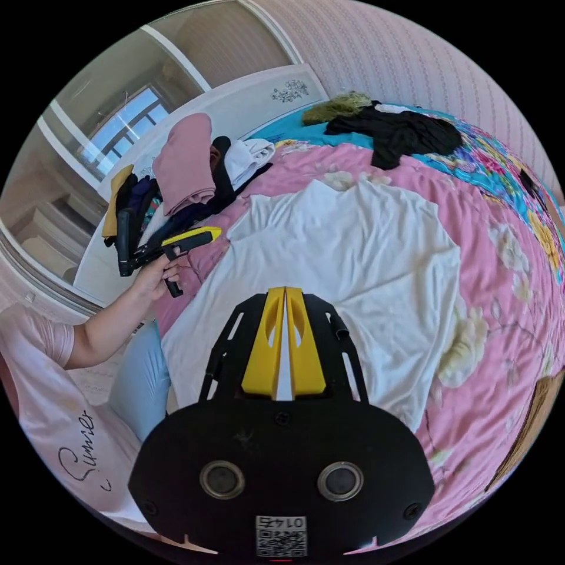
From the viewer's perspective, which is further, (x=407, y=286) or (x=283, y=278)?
(x=283, y=278)

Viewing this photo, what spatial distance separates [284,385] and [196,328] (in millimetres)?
211

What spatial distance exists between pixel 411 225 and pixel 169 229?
753mm

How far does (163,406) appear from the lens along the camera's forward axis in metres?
0.345

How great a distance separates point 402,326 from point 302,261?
18.9 cm

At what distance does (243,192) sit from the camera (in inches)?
18.36

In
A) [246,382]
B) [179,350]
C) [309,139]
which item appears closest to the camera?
[246,382]

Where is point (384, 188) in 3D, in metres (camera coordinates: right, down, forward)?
(0.201, -0.193, 0.252)

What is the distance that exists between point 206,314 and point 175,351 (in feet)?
0.423

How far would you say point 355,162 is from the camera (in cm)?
33.3

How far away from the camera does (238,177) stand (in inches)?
16.79

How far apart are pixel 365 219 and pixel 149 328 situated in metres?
0.689

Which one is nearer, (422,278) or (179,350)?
(422,278)

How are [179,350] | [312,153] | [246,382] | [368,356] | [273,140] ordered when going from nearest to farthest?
[246,382] < [368,356] < [179,350] < [312,153] < [273,140]

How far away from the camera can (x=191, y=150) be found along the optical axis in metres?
0.329

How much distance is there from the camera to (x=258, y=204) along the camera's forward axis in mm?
398

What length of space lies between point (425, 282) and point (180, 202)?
0.579 metres

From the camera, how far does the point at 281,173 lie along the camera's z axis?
425 mm

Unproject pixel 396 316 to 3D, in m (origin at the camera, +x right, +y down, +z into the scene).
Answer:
(0.156, 0.039, 0.192)

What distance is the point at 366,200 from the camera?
0.896 ft

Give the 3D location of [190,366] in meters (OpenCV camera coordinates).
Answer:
(-0.179, 0.155, 0.275)

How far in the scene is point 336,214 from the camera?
0.972ft

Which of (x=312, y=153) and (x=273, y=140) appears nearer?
(x=312, y=153)
